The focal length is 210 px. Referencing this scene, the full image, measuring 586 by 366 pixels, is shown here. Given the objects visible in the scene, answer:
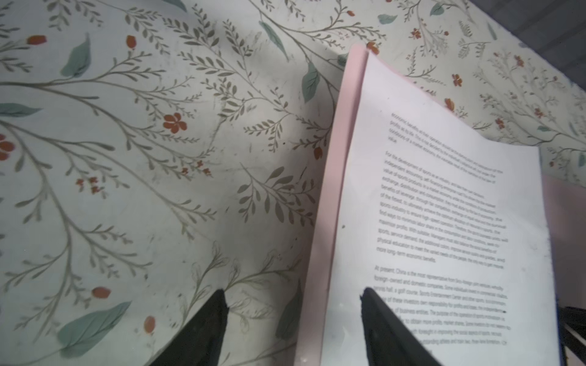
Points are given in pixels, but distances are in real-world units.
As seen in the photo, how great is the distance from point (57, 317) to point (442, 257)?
0.252m

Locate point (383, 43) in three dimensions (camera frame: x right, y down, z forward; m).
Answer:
(0.097, -0.141, 0.221)

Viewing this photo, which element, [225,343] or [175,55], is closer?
[225,343]

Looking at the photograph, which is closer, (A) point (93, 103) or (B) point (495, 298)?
(A) point (93, 103)

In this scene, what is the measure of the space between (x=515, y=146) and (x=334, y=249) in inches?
10.85

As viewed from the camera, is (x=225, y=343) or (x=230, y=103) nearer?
(x=225, y=343)

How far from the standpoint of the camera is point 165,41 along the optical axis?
153 millimetres

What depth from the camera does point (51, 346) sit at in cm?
10.4

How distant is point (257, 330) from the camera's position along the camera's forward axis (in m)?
0.131

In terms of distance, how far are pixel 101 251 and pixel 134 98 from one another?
3.64 inches

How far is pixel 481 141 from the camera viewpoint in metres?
0.227

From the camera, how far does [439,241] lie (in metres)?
0.169

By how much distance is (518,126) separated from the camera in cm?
26.0

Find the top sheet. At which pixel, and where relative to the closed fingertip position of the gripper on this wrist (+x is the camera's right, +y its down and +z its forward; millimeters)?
(444, 190), offset (136, -45, 89)

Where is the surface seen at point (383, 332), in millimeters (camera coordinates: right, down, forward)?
(32, 49, 73)

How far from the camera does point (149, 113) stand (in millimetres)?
140

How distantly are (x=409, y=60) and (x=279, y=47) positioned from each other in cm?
14.9

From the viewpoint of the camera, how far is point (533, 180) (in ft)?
0.785
